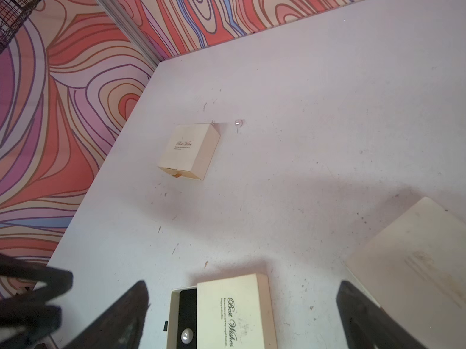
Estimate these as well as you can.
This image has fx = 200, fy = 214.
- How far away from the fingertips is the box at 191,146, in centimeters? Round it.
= 30
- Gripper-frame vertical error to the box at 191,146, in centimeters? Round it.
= down: 3
